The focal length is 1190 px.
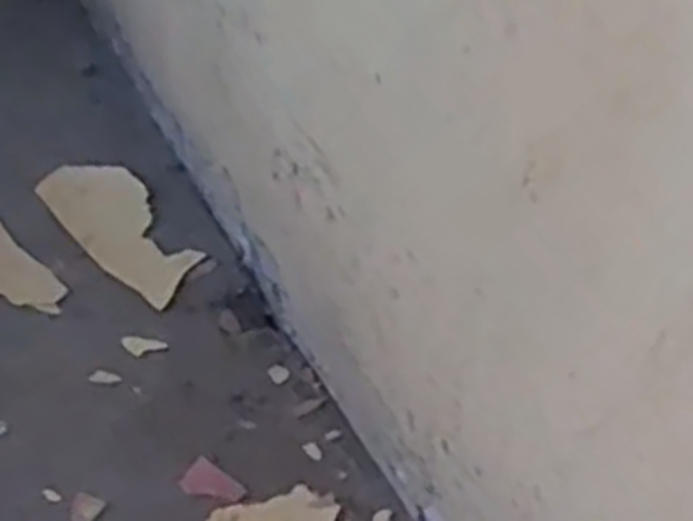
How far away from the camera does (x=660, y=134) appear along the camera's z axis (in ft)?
1.541

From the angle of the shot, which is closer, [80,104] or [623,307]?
[623,307]

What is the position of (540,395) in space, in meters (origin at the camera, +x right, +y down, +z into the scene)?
(0.098, 0.069, 0.614)

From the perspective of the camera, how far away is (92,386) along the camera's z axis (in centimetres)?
91.3

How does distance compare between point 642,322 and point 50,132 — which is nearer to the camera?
point 642,322

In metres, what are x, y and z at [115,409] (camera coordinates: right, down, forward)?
(-0.179, 0.115, 0.905)

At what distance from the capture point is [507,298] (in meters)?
0.617

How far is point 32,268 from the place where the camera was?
99.1 cm

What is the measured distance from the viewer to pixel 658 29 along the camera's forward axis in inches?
17.85

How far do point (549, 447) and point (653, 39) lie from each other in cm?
24.0

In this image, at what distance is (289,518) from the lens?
0.828 metres

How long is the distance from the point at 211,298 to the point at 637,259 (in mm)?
530

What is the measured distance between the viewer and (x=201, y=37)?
0.955 metres

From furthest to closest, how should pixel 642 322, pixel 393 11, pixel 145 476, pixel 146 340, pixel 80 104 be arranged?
pixel 80 104 → pixel 146 340 → pixel 145 476 → pixel 393 11 → pixel 642 322

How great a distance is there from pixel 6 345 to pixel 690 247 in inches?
24.62

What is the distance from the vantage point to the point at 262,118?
87.9 centimetres

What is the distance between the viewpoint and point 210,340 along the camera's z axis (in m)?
0.957

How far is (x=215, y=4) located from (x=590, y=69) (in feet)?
1.510

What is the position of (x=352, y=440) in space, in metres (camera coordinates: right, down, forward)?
(0.005, 0.135, 0.889)

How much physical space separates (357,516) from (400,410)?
0.094m

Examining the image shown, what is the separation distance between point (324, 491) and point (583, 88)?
1.408ft

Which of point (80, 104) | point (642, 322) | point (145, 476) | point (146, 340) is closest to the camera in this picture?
point (642, 322)
